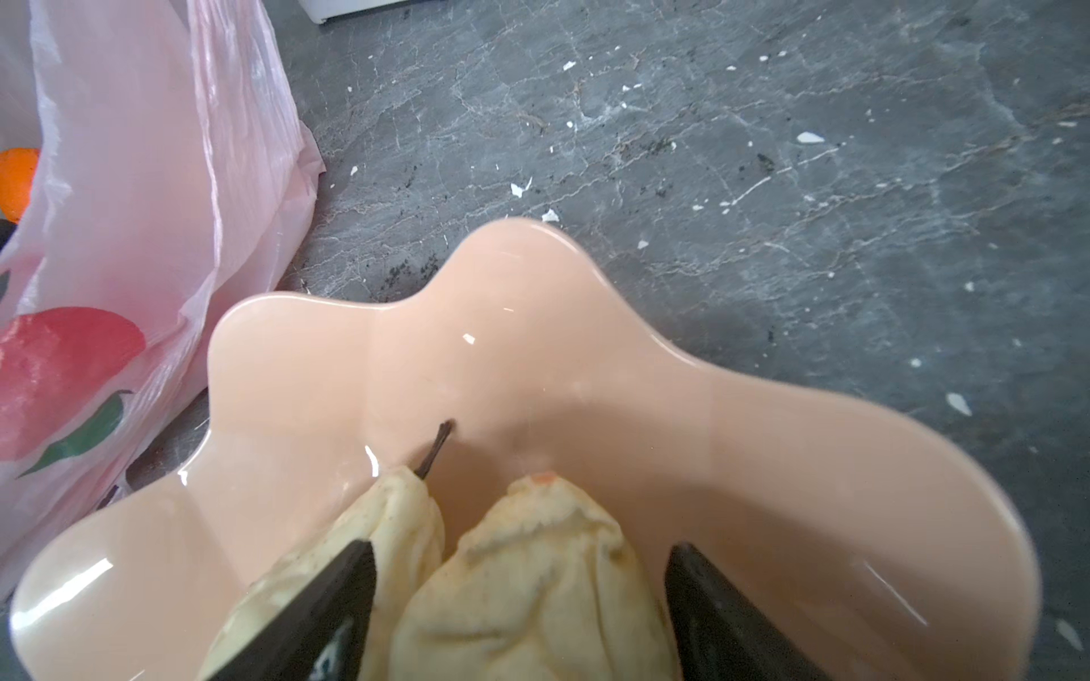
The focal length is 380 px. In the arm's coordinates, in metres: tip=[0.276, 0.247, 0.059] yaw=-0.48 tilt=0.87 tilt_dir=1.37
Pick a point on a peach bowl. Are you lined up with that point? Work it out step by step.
Peach bowl: at (418, 362)
Spot straight below the gripper: (560, 536)
Gap right in the image ≈ -0.039 m
Gap up in the image ≈ 0.053 m
Image right, in the arm's axes = (cos(yaw), sin(yaw)) = (cos(-0.48), sin(-0.48)) = (0.887, -0.462)
Image up, in the arm's axes = (-sin(yaw), cos(yaw)) = (0.462, 0.887)
Move = gap right × image right + gap up × image up = -0.039 × (0.887, -0.462) + 0.053 × (0.462, 0.887) = (-0.010, 0.065) m
Target = tip + move = (0.276, 0.247) + (-0.010, 0.065) = (0.266, 0.312) m
Distance to move = √((-0.010)² + 0.065²) = 0.066 m
Lined up (within 0.02 m)? 0.066 ≥ 0.02, so no
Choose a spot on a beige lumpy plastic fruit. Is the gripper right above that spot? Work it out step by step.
Beige lumpy plastic fruit: at (406, 563)
Spot straight below the gripper: (560, 536)
Gap right in the image ≈ -0.024 m
Gap up in the image ≈ -0.001 m
Image right, in the arm's axes = (cos(yaw), sin(yaw)) = (cos(-0.48), sin(-0.48)) = (0.887, -0.462)
Image up, in the arm's axes = (-sin(yaw), cos(yaw)) = (0.462, 0.887)
Move = gap right × image right + gap up × image up = -0.024 × (0.887, -0.462) + (-0.001) × (0.462, 0.887) = (-0.022, 0.010) m
Target = tip + move = (0.276, 0.247) + (-0.022, 0.010) = (0.254, 0.257) m
Distance to move = √((-0.022)² + 0.010²) = 0.024 m
Lined up (within 0.02 m)? 0.024 ≥ 0.02, so no
